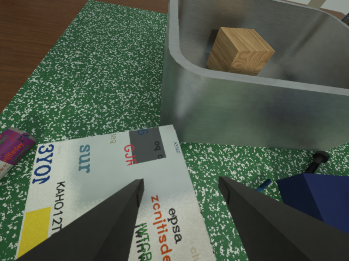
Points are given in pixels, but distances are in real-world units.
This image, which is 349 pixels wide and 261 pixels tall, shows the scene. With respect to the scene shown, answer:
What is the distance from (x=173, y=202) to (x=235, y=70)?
0.155 meters

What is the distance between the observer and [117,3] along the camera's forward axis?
2017 mm

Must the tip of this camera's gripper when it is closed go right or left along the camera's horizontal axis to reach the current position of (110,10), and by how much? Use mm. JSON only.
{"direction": "left", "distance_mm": 114}

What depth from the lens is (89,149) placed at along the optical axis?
0.091 metres

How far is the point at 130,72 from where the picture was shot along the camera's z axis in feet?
0.579

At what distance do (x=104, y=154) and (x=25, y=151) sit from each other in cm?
6.7

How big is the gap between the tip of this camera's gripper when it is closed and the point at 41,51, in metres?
1.858

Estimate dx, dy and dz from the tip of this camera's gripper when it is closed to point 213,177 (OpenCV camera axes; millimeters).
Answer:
(30, 10, 41)

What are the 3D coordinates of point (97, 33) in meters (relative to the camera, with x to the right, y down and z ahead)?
(-0.110, -0.139, 0.208)

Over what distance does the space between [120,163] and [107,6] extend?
0.994ft

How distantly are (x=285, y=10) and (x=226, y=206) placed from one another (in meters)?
0.236

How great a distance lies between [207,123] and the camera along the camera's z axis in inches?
4.38

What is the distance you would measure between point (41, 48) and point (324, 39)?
6.283 feet

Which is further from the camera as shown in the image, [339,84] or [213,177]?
[339,84]

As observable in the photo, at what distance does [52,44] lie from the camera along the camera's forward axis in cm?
137.2

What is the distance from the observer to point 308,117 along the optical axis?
0.105 metres

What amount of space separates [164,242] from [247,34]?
0.695 feet

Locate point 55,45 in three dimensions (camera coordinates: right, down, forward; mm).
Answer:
(-149, -107, 181)

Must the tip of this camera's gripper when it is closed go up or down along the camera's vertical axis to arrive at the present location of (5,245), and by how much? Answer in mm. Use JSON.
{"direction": "down", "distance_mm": 37}

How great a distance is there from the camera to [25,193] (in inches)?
3.87

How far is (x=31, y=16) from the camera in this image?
1548mm

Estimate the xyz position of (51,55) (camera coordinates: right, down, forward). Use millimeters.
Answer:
(-146, -89, 171)

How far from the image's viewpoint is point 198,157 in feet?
0.432

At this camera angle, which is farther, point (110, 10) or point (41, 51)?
point (41, 51)

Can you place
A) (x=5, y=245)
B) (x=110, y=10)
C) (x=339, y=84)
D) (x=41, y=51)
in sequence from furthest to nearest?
(x=41, y=51)
(x=110, y=10)
(x=339, y=84)
(x=5, y=245)

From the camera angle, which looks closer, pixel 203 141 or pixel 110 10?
pixel 203 141

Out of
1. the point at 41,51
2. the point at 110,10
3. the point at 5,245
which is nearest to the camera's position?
the point at 5,245
